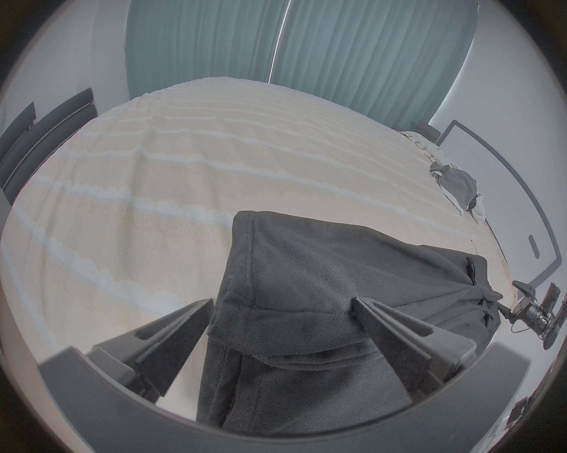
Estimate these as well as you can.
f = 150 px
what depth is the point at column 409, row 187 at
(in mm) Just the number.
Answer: 284
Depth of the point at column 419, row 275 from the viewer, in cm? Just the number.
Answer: 13.7
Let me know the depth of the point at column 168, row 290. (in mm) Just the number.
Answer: 84
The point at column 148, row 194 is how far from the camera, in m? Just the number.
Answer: 0.119
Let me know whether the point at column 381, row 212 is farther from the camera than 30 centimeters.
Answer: no
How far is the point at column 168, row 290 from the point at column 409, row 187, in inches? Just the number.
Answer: 17.2
